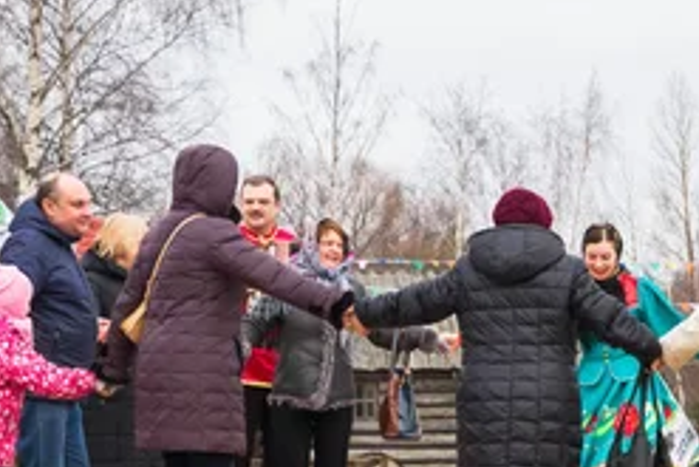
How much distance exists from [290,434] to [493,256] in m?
2.00

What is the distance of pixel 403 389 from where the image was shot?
8.82 meters

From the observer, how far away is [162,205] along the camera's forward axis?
79.2 ft

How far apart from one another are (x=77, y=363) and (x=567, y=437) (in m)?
2.09

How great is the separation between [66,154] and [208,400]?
49.2 ft

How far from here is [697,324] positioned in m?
6.84

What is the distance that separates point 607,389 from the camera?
26.9ft

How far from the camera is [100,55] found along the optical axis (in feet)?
70.8

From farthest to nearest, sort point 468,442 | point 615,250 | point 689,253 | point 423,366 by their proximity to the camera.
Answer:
point 689,253, point 423,366, point 615,250, point 468,442

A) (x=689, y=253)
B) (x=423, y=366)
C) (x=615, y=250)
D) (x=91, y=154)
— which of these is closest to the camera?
(x=615, y=250)

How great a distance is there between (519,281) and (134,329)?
141 cm

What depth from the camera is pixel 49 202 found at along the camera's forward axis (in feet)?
24.9

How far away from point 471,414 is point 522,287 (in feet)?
1.55

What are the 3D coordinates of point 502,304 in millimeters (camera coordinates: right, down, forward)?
(525, 243, 6808)

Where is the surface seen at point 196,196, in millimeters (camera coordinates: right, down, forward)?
(-543, -131, 7150)

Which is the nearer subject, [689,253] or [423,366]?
[423,366]

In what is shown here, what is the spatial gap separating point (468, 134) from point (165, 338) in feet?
122

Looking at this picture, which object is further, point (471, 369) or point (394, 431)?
point (394, 431)

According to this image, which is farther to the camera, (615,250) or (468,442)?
(615,250)

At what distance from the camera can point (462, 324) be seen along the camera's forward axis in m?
6.89

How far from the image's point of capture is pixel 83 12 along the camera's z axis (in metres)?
21.6

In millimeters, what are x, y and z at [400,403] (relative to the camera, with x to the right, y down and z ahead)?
(225, 750, 8774)

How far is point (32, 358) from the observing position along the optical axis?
7.25 m
